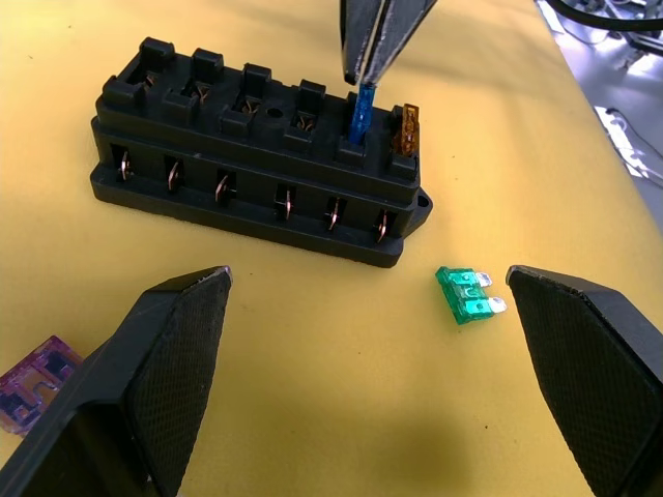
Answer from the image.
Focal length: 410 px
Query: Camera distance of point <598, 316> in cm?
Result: ~7.0 centimeters.
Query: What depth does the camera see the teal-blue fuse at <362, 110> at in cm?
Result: ~11.4 centimeters.
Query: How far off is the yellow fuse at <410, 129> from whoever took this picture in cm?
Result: ~12.0 centimeters.
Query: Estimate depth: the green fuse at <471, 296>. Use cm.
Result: ~11.9 centimeters.
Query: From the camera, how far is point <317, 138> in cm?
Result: ~12.0 centimeters.
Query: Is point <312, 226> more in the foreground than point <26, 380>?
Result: No.
